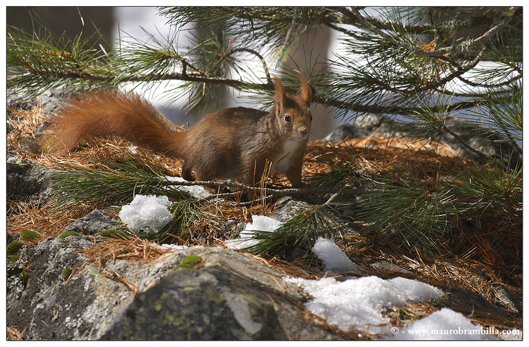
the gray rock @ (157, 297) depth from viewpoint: 62.3 centimetres
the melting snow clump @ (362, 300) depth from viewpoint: 68.4 centimetres
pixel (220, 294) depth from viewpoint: 62.8 centimetres
